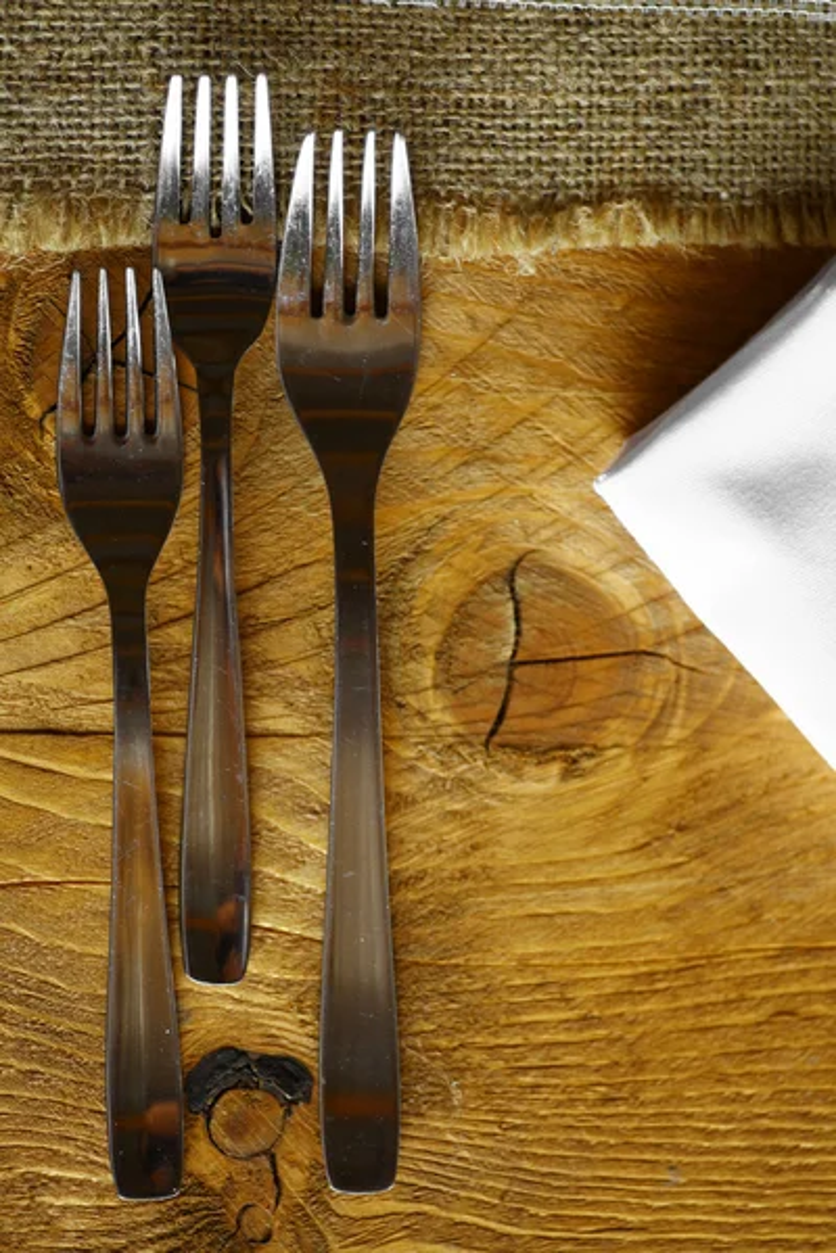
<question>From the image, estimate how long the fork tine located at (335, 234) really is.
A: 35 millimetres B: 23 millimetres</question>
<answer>A</answer>
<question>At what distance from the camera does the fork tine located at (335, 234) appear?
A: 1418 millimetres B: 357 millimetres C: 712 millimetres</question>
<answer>B</answer>
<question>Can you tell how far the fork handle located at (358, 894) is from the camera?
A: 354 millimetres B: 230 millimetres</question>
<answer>A</answer>
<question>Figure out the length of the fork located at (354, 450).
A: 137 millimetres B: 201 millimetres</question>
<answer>B</answer>
